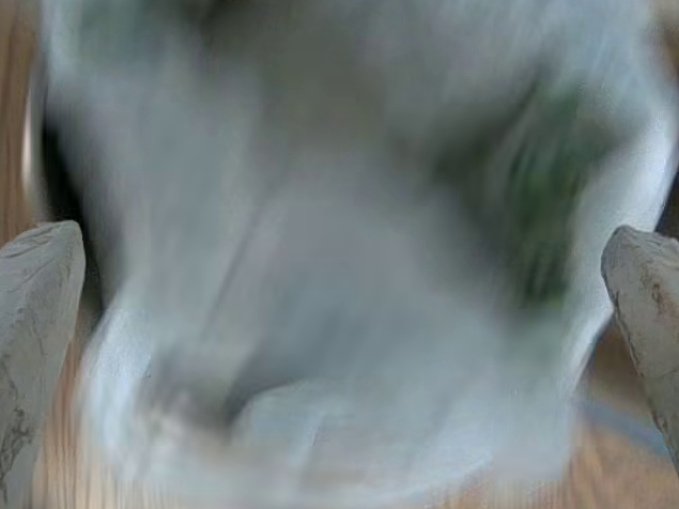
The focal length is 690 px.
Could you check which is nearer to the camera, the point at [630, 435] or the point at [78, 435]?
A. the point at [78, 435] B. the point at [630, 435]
A
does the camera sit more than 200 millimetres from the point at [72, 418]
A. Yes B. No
A
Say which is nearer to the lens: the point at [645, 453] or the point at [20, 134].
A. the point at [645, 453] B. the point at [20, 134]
B
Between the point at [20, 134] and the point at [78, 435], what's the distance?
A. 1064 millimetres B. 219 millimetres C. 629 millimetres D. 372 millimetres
B
